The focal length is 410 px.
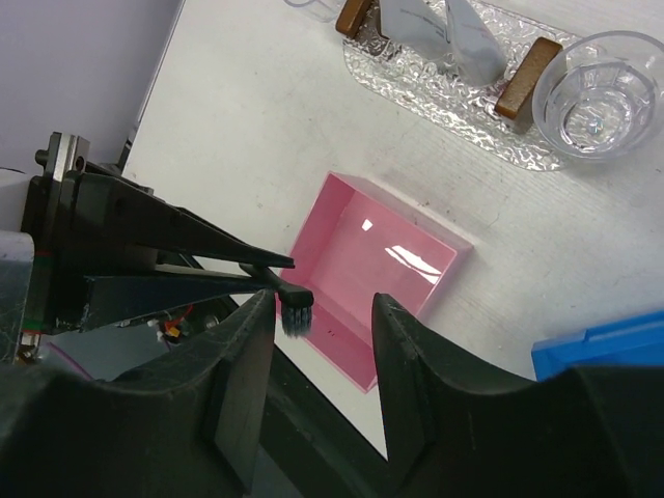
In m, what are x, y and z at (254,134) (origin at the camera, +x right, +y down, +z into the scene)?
(-0.100, -0.151, 0.545)

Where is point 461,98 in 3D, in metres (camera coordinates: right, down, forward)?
(0.130, -0.149, 0.404)

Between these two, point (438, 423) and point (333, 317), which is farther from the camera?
point (333, 317)

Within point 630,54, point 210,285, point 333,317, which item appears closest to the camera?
point 210,285

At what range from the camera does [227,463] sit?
0.08m

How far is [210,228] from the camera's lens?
0.651ft

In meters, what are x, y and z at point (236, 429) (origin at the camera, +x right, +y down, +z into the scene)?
(-0.020, 0.038, 0.085)

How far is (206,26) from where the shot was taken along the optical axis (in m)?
0.58

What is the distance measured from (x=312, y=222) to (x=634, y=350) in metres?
0.31

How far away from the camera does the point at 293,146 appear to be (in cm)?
51.4

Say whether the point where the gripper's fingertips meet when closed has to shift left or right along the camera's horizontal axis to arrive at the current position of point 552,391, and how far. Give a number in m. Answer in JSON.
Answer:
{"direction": "right", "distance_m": 0.023}

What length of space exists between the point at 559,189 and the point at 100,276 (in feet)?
1.22

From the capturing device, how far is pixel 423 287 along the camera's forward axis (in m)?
0.43

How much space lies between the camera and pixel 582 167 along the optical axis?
35.7 centimetres

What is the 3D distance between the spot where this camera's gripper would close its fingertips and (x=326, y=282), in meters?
0.35

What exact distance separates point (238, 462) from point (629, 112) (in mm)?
397

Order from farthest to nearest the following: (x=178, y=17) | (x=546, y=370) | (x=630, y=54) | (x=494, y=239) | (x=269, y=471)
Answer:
(x=178, y=17) → (x=269, y=471) → (x=494, y=239) → (x=546, y=370) → (x=630, y=54)

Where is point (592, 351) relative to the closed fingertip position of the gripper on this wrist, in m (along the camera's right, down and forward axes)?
(0.208, 0.062, 0.166)

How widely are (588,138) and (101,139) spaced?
72.6 cm

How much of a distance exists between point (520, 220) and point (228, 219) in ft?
1.24

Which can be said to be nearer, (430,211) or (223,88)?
(430,211)

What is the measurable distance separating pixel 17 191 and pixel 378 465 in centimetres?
47.0

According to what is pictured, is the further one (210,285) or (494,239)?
(494,239)

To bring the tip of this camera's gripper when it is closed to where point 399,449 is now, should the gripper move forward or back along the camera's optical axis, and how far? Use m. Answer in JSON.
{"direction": "back", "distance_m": 0.059}

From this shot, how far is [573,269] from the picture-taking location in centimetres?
36.6

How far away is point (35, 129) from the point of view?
622 mm

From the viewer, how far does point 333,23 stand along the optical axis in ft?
1.55
